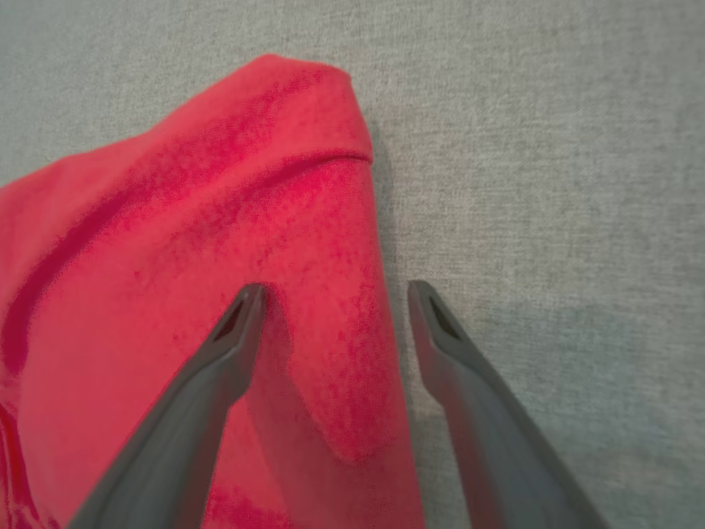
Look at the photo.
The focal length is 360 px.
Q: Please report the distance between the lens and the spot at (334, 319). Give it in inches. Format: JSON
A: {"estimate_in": 4.4}
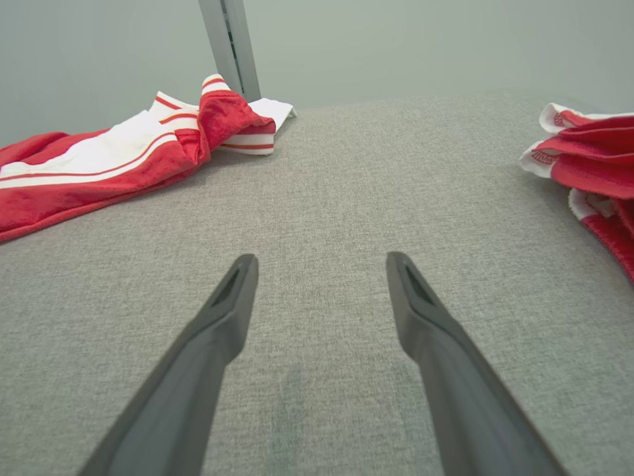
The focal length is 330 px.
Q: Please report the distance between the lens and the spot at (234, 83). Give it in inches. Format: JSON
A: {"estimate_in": 25.8}
